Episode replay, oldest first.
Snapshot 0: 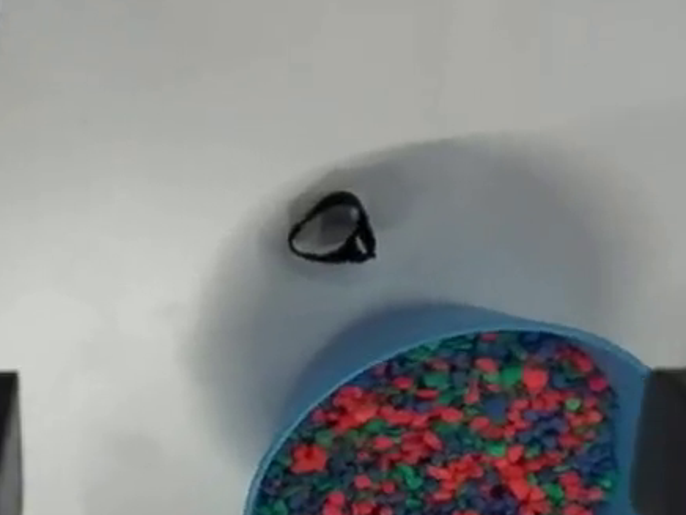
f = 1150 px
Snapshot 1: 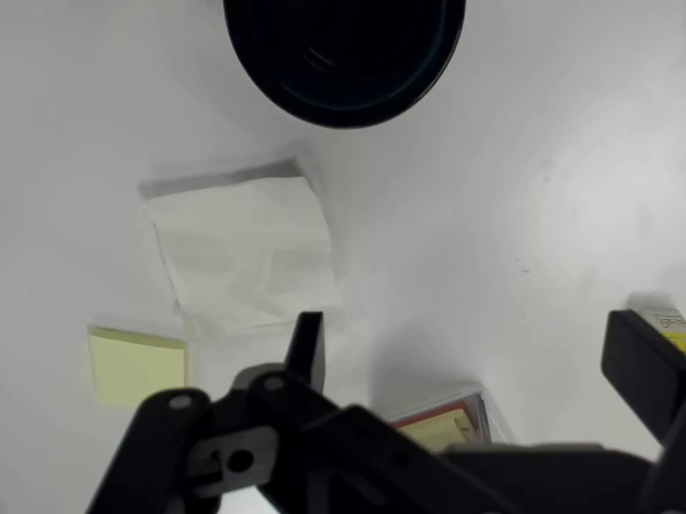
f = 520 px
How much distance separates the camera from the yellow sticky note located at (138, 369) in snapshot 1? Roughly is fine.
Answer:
464mm
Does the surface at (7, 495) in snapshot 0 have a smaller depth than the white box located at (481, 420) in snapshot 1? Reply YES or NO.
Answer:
YES
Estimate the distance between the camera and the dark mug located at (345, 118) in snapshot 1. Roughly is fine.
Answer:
247mm
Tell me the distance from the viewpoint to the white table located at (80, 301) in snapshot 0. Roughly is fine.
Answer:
461mm
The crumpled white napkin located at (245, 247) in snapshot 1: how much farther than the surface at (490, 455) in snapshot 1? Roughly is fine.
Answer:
299mm
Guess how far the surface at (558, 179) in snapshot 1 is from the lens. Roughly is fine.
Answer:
352mm
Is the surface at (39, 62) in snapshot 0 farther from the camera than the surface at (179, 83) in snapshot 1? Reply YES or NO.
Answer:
YES
